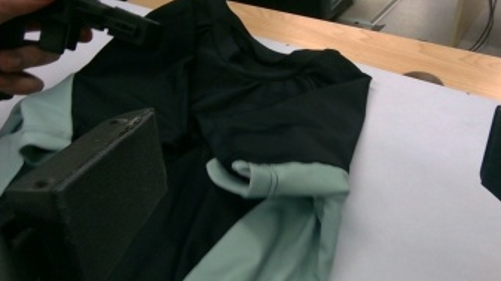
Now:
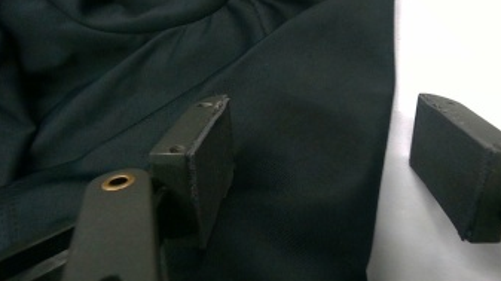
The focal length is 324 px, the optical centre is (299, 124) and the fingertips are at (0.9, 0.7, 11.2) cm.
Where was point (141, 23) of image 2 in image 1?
[252, 74]
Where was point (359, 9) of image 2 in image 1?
[354, 89]
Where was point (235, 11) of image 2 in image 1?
[298, 80]
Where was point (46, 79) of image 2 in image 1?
[200, 84]
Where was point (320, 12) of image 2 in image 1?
[338, 87]
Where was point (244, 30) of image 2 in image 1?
[301, 88]
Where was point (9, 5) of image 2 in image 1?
[201, 49]
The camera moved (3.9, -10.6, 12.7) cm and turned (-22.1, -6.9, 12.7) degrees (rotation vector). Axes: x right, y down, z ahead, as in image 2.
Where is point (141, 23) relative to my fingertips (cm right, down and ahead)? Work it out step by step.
In image 1: (252, 74)
Lens distortion: small
With the camera's turn undone = (252, 74) rotated by (22.1, 6.9, -12.7) degrees = (261, -57)
Parallax in x = 261 − 141 = 120 px
Pixels from centre = 261 − 299 = -38 px
Depth = (focal length × move right − pixels from centre × move ahead) / parallax = (324 × 3.9 − (-38) × 12.7) / 120 = (1263.6 − (-482.6)) / 120 = 1746.2 / 120 = 14.6 cm
Right of the camera = (x − centre x) × depth / focal length = (141 − 299) × 14.6 / 324 = -7.1 cm
Down from the camera = (y − centre y) × depth / focal length = (23 − 124) × 14.6 / 324 = -4.6 cm
From the fingertips = (right, down, depth) − fingertips = (-7.1, -4.6, 14.6) − (0.9, 0.7, 11.2) = (-8.0, -5.3, 3.4) cm
Would closing now pinch that exact spot? no
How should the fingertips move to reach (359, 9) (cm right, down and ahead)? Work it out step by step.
In image 1: (354, 89)
Lens distortion: small
With the camera's turn undone = (354, 89) rotated by (22.1, 6.9, -12.7) degrees = (380, -71)
Parallax in y = -71 − 9 = -80 px
Pixels from centre = -71 − 124 = -195 px
Depth = (focal length × move down − pixels from centre × move ahead) / parallax = (324 × (-10.6) − (-195) × 12.7) / (-80) = (-3434.4 − (-2476.5)) / (-80) = -957.9 / (-80) = 12.0 cm
Right of the camera = (x − centre x) × depth / focal length = (359 − 299) × 12.0 / 324 = 2.2 cm
Down from the camera = (y − centre y) × depth / focal length = (9 − 124) × 12.0 / 324 = -4.3 cm
From the fingertips = (right, down, depth) − fingertips = (2.2, -4.3, 12.0) − (0.9, 0.7, 11.2) = (1.3, -5.0, 0.8) cm
Would closing now pinch that exact spot? no
